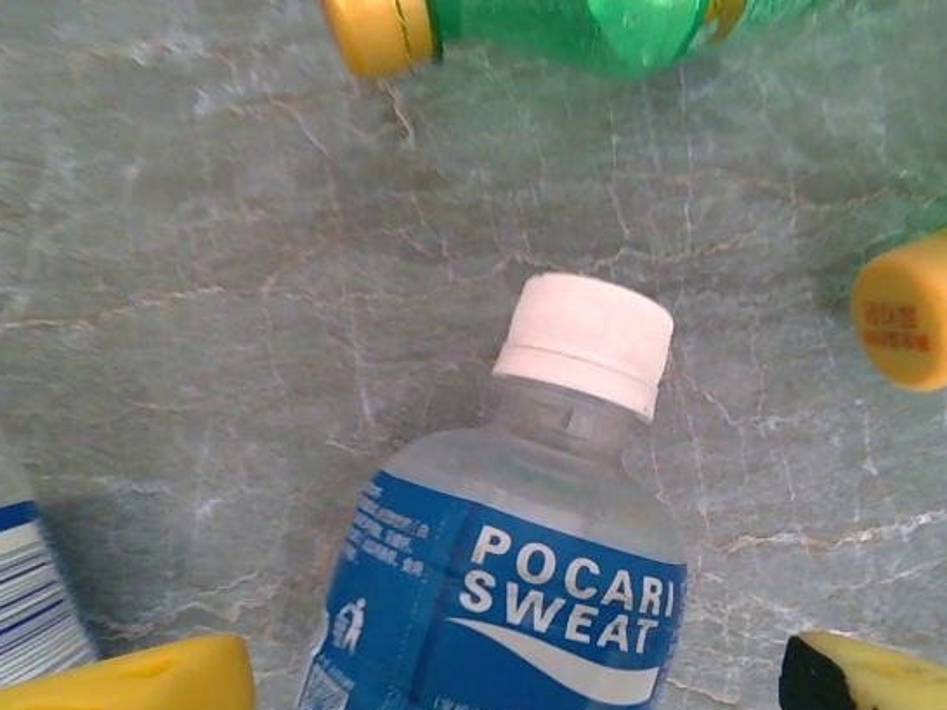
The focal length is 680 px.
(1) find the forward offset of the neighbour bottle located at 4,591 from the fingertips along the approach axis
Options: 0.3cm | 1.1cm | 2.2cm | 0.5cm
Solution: 2.2cm
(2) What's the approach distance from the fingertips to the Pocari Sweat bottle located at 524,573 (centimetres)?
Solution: 1.0cm
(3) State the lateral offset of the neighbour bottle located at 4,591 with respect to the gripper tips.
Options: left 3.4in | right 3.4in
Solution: left 3.4in
